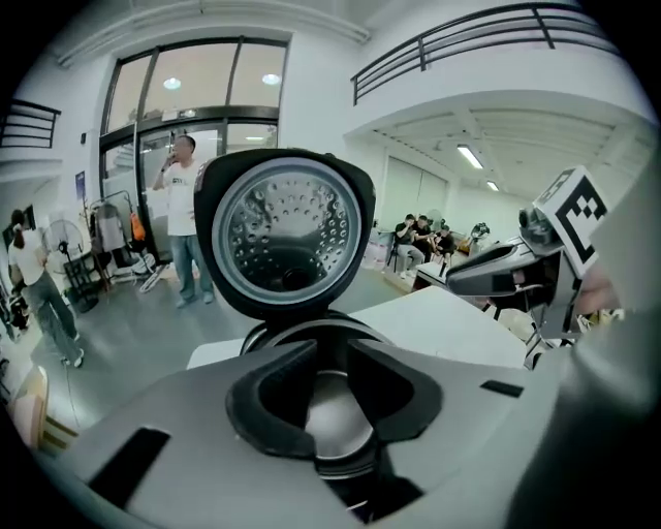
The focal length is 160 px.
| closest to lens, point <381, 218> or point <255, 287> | Point <255, 287> |
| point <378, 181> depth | 3.2 m |
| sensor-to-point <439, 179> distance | 4.3 m |
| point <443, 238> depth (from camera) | 3.0 m |
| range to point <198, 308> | 1.5 m |
